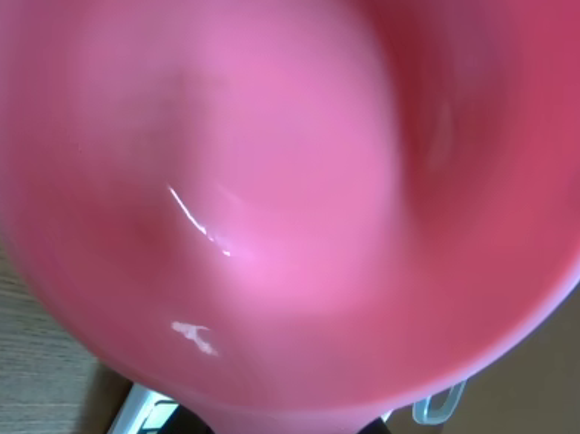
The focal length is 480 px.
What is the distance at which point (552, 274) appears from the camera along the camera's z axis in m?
0.095

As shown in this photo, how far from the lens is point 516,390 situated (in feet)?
2.988

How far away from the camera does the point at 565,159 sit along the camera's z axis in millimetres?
97

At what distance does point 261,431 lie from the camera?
0.072m

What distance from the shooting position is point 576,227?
0.094 metres

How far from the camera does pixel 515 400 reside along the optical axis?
0.905 metres

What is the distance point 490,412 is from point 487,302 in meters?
0.960

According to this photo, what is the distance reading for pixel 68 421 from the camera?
22.9 centimetres

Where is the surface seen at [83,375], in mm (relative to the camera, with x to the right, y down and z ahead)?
(-101, 77, 229)

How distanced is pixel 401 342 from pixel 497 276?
0.96 inches

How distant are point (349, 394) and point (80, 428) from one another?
0.678 feet

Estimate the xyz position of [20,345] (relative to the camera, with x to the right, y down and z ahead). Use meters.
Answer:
(-0.115, 0.055, 0.199)

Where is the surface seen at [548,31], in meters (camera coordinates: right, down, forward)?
(0.050, -0.036, 0.096)

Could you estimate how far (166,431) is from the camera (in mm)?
69

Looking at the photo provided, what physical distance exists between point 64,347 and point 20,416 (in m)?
0.035

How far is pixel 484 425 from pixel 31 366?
923 mm

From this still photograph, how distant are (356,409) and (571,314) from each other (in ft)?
3.319

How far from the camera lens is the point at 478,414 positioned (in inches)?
36.52
